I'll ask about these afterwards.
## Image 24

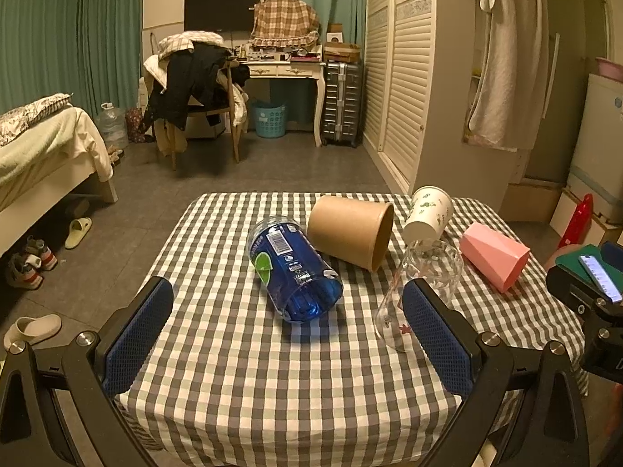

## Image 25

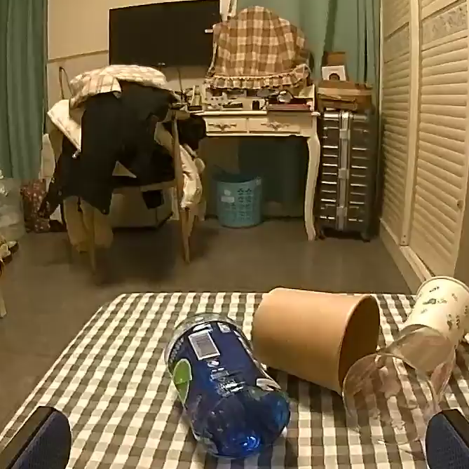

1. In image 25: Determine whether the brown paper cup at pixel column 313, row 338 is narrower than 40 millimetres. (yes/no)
No
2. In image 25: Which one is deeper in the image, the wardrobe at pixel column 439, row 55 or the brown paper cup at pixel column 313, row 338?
The wardrobe
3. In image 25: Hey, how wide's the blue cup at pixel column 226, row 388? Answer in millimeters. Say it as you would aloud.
Sixty-one millimetres
